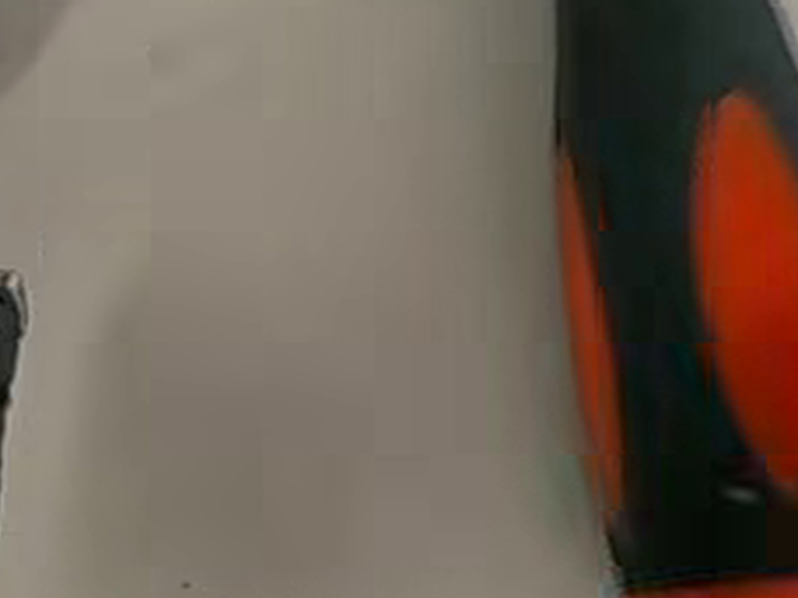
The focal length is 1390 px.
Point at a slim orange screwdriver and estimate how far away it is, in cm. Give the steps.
Pixel: (712, 285)
Edge pixels: (556, 74), (789, 47)
Size in pixels = √((789 − 556)² + (74 − 47)²) = 235 px
True size ≈ 2.1 cm
Depth = focal length × true size ÷ size in pixels = 1390 × 2.1 ÷ 235 = 12.4 cm
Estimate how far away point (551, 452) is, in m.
0.13
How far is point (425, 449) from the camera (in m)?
0.13
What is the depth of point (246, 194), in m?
0.13
